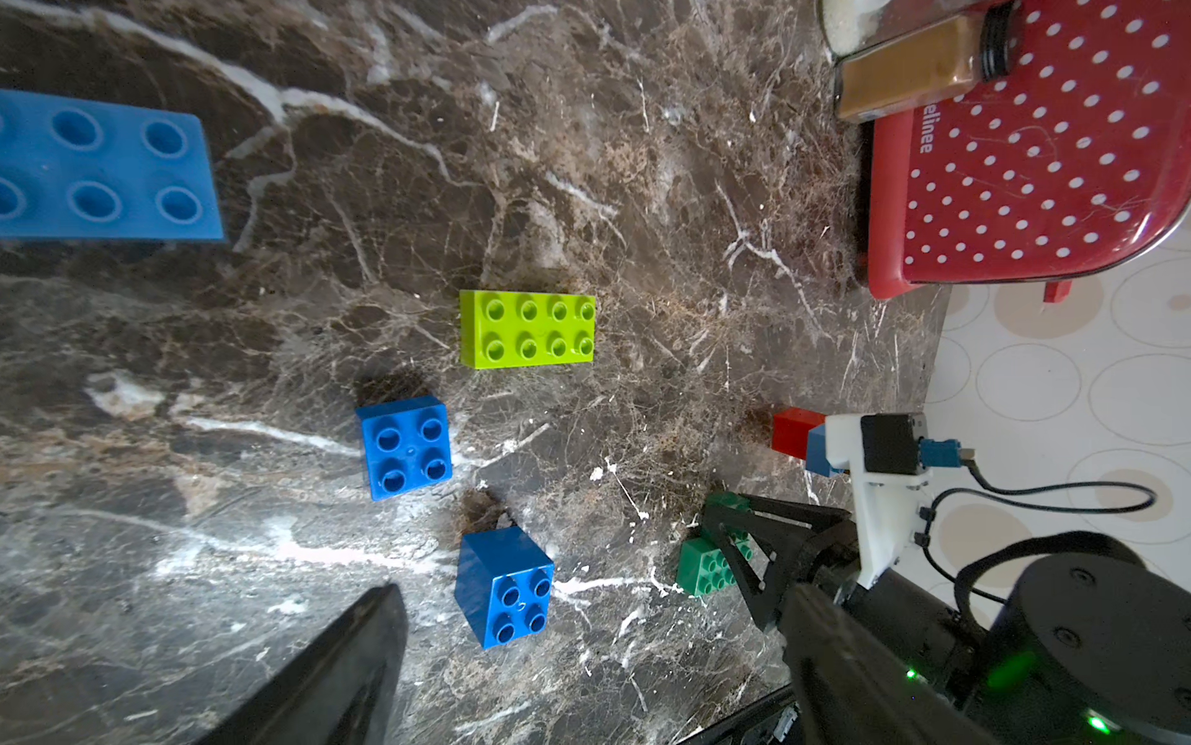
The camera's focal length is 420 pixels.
Hey, which is nearer the camera, the lime green oblong brick at [523, 329] or the brown jar at [928, 66]?
Answer:
The nearer one is the lime green oblong brick.
Could you tell me the width of the lime green oblong brick at [523, 329]? [centimetres]
Answer:
Approximately 3 cm.
From the image, estimate how long the lime green oblong brick at [523, 329] really is. [centimetres]
Answer:
It's about 7 cm long.
How much distance lies between the blue brick at [105, 169] and the brown jar at [928, 66], point to point? [centimetres]
Answer:
Roughly 45 cm.
